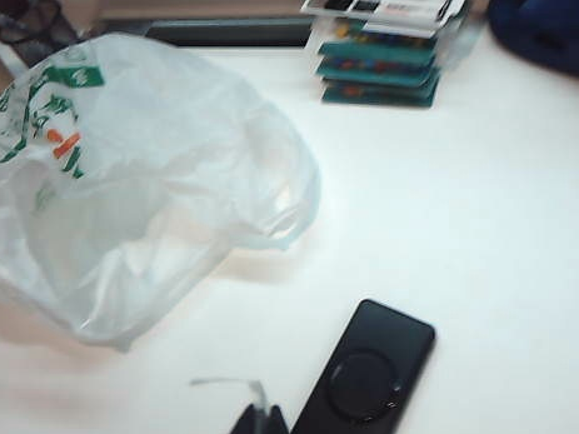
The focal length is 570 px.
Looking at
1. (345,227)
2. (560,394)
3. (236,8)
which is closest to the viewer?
(560,394)

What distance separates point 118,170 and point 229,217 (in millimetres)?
114

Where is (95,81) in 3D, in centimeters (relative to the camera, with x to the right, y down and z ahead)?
(-19.5, -13.6, 58.0)

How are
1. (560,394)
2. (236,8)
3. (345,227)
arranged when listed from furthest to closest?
(236,8)
(345,227)
(560,394)

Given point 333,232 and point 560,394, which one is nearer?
point 560,394

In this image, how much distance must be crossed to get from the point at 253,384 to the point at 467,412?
17.5 cm

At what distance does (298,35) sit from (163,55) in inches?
7.62

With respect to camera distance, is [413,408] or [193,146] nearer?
[413,408]

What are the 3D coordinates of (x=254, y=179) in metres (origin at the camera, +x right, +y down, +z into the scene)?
(-0.033, -0.036, 0.543)

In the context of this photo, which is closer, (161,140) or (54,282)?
(54,282)

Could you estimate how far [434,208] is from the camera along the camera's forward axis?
53.5 centimetres

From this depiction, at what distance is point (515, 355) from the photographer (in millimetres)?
441

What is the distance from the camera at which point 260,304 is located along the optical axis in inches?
20.88

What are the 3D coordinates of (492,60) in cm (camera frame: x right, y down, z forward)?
(22.5, -17.4, 61.8)

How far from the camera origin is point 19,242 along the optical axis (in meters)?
0.46

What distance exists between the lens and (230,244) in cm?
56.1

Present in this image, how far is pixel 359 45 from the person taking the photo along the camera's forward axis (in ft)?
2.05

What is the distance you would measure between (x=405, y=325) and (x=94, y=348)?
0.30 m

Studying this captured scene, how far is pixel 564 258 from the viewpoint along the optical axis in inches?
18.57

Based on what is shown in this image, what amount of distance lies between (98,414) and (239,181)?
0.789 ft

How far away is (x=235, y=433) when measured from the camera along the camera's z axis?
89 millimetres

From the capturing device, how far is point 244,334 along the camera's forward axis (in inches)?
20.42

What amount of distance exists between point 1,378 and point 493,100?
0.56 metres
